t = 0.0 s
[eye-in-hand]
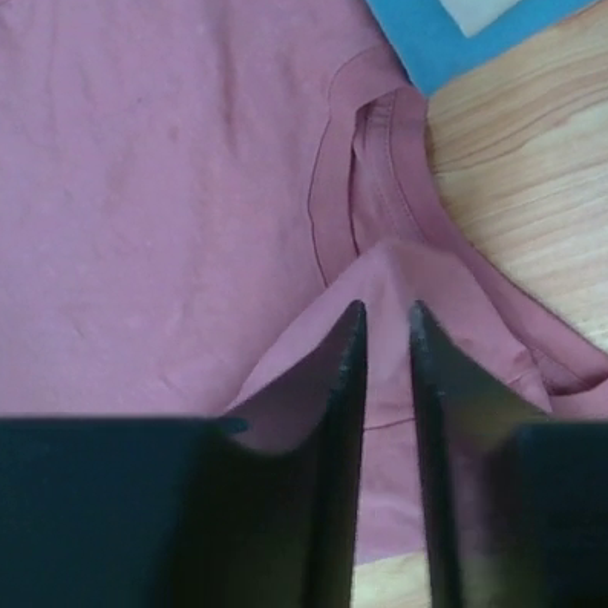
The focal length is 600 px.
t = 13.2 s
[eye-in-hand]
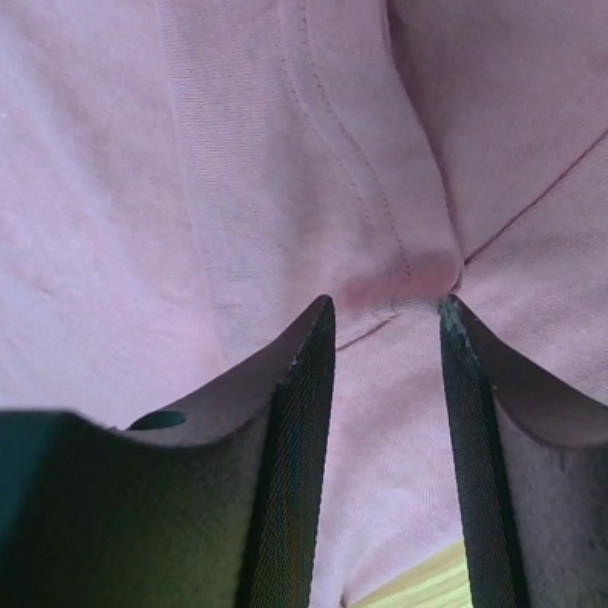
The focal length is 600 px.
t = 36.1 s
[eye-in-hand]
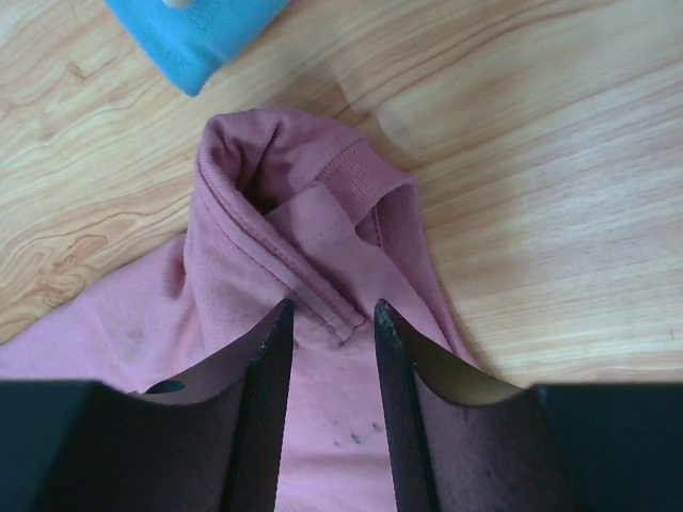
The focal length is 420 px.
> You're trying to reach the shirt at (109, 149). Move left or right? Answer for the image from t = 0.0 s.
Left
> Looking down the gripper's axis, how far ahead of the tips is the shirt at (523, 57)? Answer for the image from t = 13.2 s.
3.3 centimeters
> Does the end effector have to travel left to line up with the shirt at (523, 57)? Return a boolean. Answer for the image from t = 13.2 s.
False
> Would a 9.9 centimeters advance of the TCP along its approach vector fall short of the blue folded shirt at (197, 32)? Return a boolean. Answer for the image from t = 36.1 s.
False
